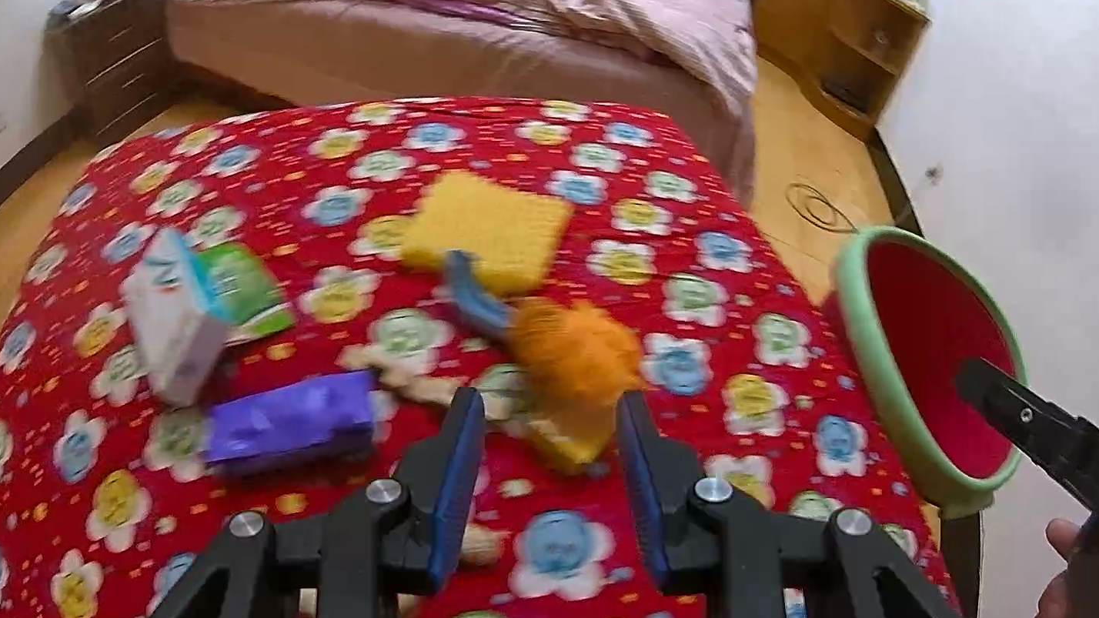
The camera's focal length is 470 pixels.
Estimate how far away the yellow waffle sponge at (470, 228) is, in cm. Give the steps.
Physical size ~ 8.2 cm
Edges: (417, 211), (554, 255)
Size in pixels = sqrt((554 - 417)**2 + (255 - 211)**2) = 144 px
Distance = focal length * physical size / size in pixels = 470 * 8.2 / 144 = 26.8 cm
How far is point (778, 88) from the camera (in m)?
2.274
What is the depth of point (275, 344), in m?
0.199
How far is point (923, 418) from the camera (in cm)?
37.7
